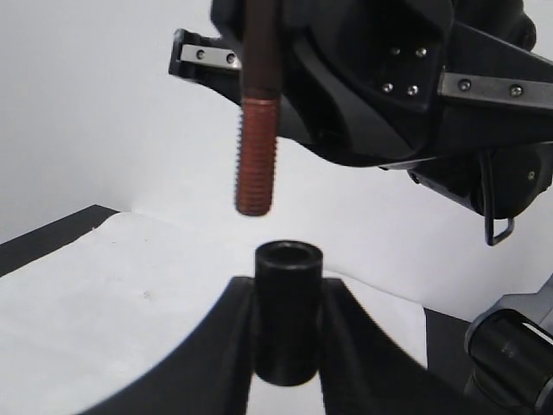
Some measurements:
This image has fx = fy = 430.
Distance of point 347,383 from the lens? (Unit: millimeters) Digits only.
76

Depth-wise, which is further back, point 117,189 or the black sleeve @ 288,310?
point 117,189

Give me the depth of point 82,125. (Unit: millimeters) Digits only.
780

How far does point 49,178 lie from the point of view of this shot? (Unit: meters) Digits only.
0.846

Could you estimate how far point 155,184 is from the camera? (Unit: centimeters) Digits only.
78.4

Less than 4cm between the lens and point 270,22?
no

